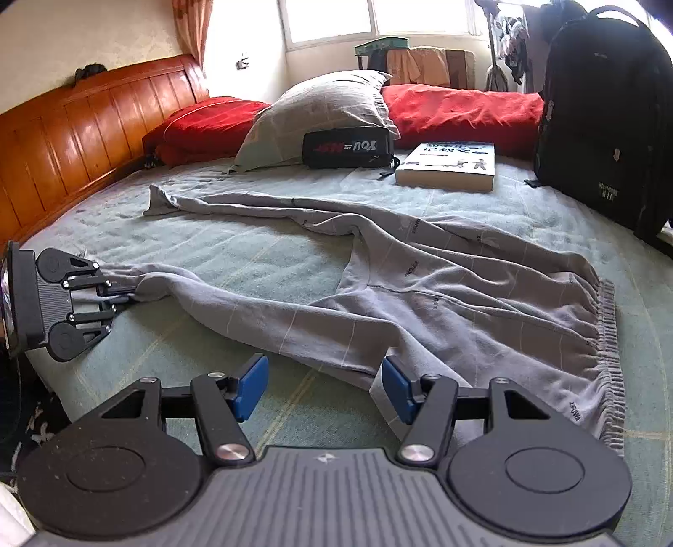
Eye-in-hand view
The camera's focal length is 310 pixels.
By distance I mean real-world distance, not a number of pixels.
Give me the direct distance from pixel x=100, y=111 to pixel x=297, y=97.

approximately 38.3 inches

What depth does the camera see pixel x=62, y=241 at?

approximately 24.2 inches

Need to know the nearer one: pixel x=297, y=97 or pixel x=89, y=403.

pixel x=89, y=403

Work out whether pixel x=588, y=322 or pixel x=323, y=228 is the more distant one.

pixel x=323, y=228

does pixel x=335, y=441 exceed 15 inches in distance from the camera
Yes or no?

no

How far does pixel x=100, y=111 lie from the point of view of this shot?

approximately 37.5 inches

